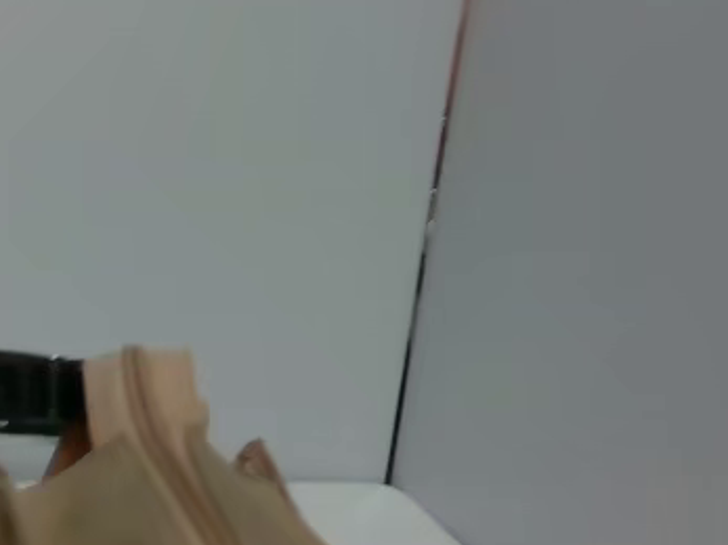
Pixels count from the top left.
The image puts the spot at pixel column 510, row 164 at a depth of 86.1 centimetres.
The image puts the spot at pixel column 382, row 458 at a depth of 99.7 centimetres.
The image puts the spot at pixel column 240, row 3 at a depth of 86.3 centimetres.
